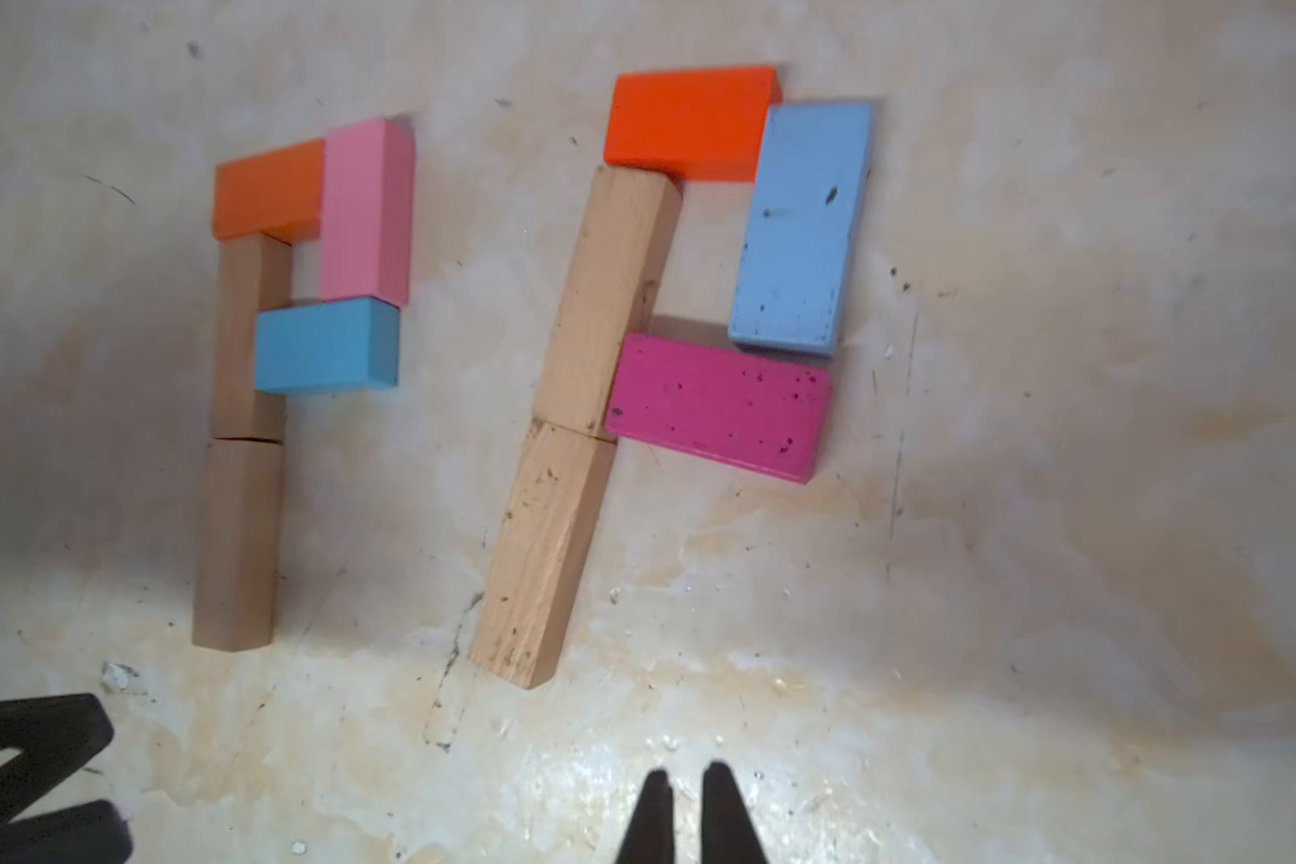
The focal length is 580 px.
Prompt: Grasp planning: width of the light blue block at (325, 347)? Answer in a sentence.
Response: The real width of the light blue block at (325, 347) is roughly 3.1 centimetres.

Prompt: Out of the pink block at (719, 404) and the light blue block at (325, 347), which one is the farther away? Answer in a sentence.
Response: Checking the pink block at (719, 404) against the light blue block at (325, 347), the farther from the camera turns out to be the light blue block.

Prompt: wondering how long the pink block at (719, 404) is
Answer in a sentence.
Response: Physically, the pink block at (719, 404) is about 6.1 centimetres in length.

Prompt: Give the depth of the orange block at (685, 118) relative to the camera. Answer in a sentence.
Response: The orange block at (685, 118) lies at roughly 17.0 centimetres from the camera.

